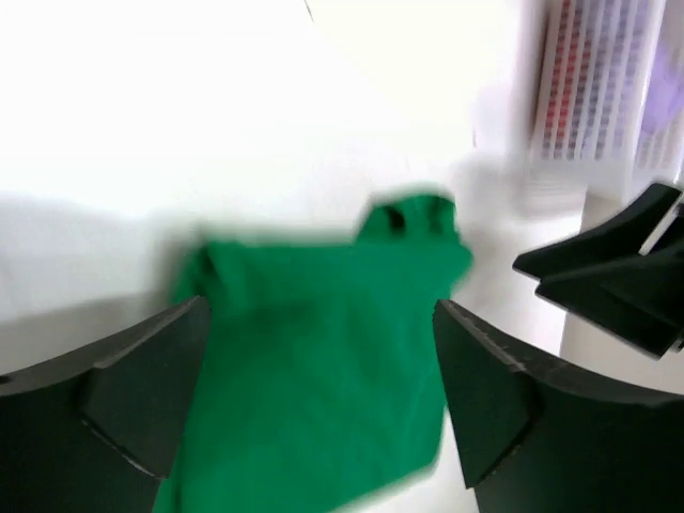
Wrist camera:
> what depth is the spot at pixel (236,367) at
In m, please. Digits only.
0.202
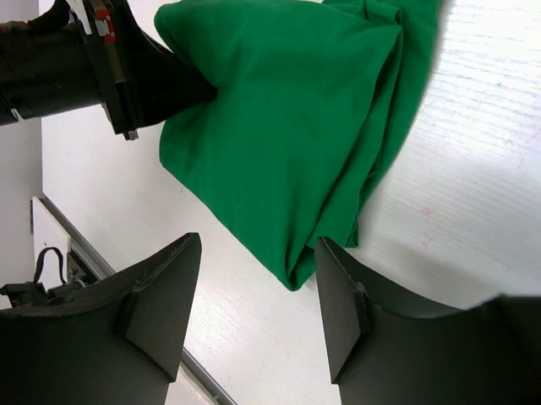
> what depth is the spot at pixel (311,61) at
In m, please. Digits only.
0.238
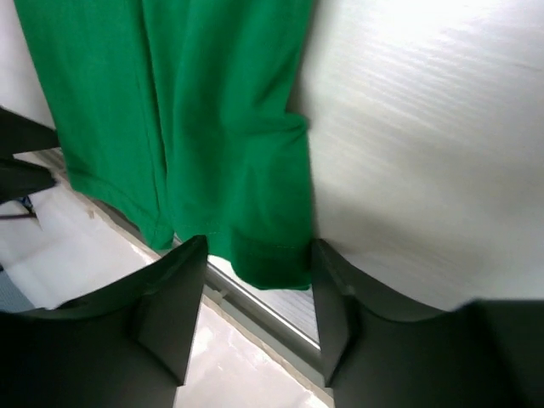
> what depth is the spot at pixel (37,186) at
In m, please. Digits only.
0.232
